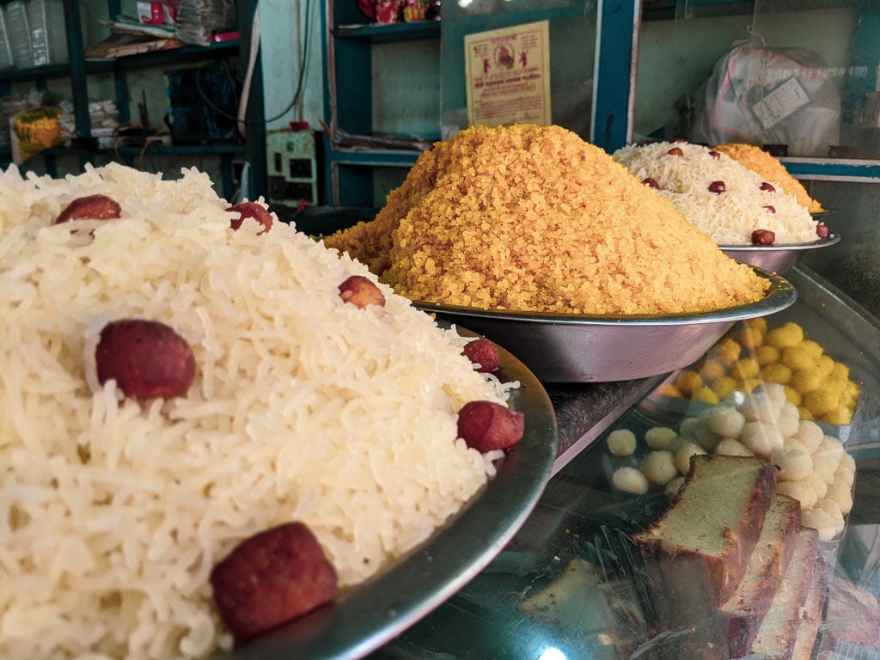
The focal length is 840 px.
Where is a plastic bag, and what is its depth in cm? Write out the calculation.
Position in the image: (770, 100)
Opposite edges: (696, 95), (839, 106)
Size in pixels = √((839 − 696)² + (106 − 95)²) = 143 px
Real size ≈ 30.2 cm
Distance from the camera = focal length × real size / size in pixels = 840 × 30.2 / 143 = 177.4 cm
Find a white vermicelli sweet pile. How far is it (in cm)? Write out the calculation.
Position in the image: (724, 205)
Opposite edges: (619, 149), (817, 239)
Size in pixels = √((817 − 619)² + (239 − 149)²) = 217 px
Real size ≈ 34.9 cm
Distance from the camera = focal length × real size / size in pixels = 840 × 34.9 / 217 = 135.1 cm
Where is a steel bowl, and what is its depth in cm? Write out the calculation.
Position in the image: (609, 336)
Opposite edges: (413, 304), (797, 296)
Size in pixels = √((797 − 413)² + (304 − 296)²) = 384 px
Real size ≈ 34.3 cm
Distance from the camera = focal length × real size / size in pixels = 840 × 34.3 / 384 = 75.0 cm
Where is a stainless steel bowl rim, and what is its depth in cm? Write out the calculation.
Position in the image: (719, 316)
Opposite edges: (418, 308), (796, 297)
Size in pixels = √((796 − 418)² + (308 − 297)²) = 378 px
Real size ≈ 34.0 cm
Distance from the camera = focal length × real size / size in pixels = 840 × 34.0 / 378 = 75.6 cm
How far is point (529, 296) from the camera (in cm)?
78.3
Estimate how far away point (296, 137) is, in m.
2.311
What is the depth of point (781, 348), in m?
1.181
